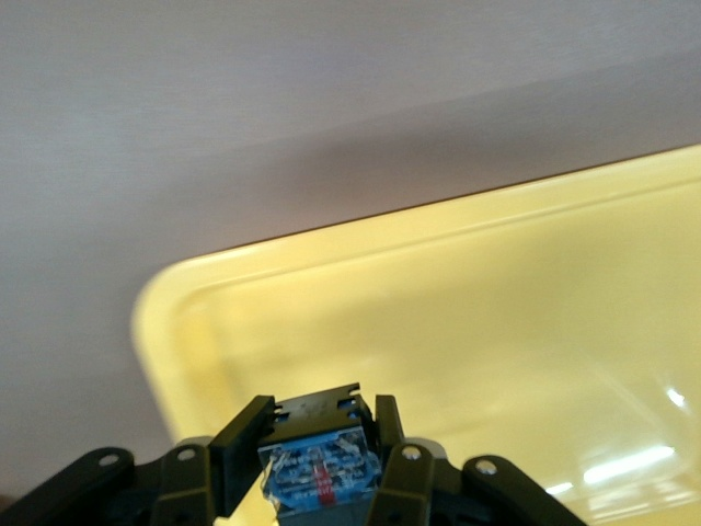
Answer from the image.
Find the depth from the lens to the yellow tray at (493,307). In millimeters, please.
228 mm
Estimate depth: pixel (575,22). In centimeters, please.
19.3 cm
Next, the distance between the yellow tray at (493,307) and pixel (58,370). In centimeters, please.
23.4 cm
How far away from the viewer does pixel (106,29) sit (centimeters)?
18.1 cm
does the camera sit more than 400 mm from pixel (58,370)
no
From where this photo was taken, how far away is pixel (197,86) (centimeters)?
18.9 cm
